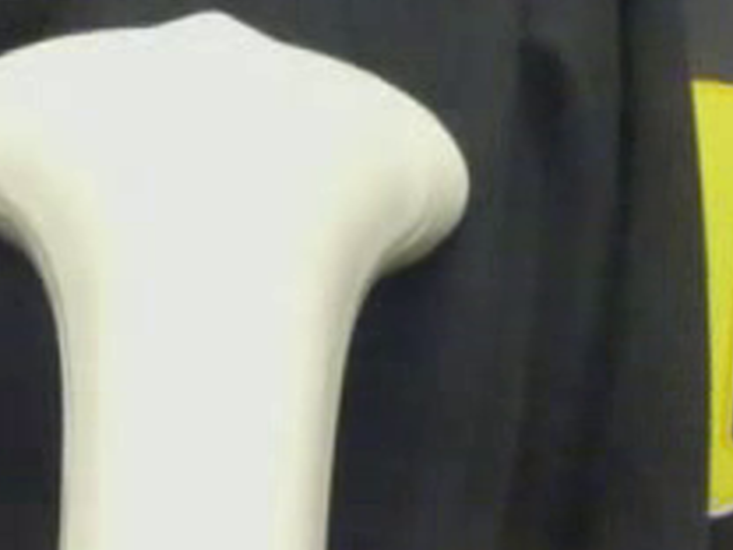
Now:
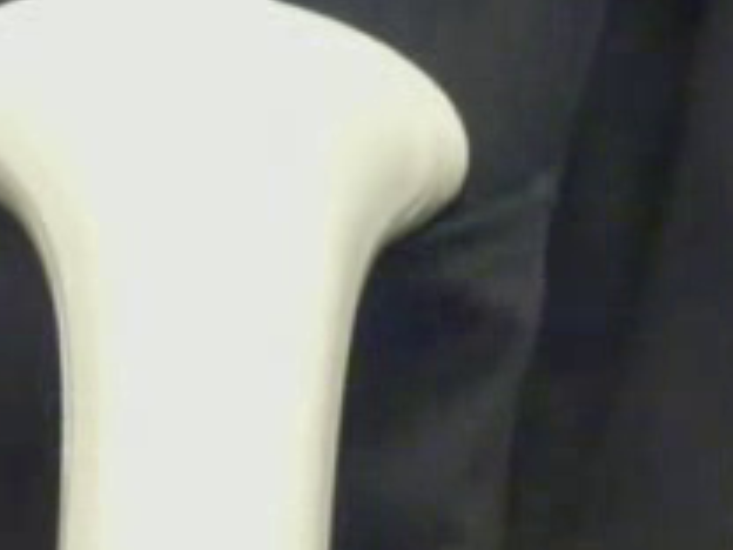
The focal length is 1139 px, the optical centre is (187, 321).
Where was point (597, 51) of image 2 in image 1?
out of view
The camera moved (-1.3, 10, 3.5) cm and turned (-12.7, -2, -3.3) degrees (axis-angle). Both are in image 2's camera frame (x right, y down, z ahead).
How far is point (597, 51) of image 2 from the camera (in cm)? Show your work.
Match in image 1: out of view, so can't triangulate
Estimated depth ≈ 25.5 cm
